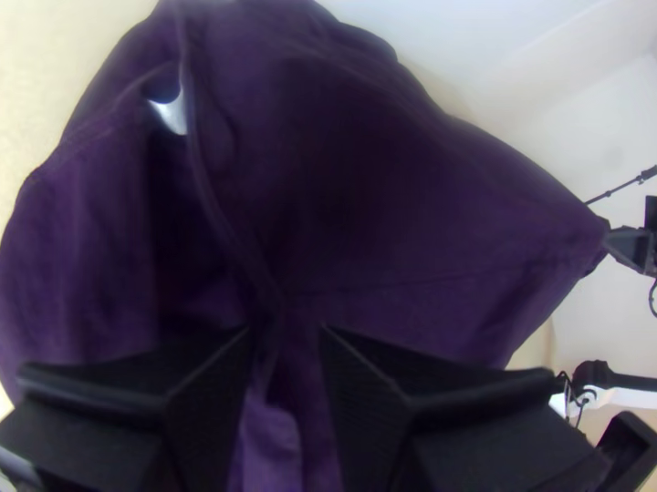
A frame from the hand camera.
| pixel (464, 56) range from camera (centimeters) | 74.6 |
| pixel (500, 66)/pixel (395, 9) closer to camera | pixel (395, 9) |
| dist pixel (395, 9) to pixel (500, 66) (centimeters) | 59.4 |
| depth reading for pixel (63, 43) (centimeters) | 11.2 |
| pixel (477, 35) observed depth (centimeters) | 64.7 |
